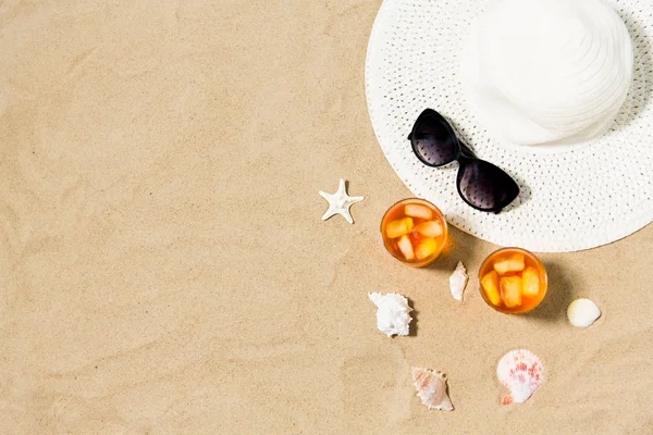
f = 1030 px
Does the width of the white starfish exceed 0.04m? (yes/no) yes
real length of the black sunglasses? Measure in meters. 0.14m
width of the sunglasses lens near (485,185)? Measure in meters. 0.07m
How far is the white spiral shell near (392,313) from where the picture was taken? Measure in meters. 1.22m
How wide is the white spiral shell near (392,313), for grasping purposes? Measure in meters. 0.04m
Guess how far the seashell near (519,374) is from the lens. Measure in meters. 1.22m
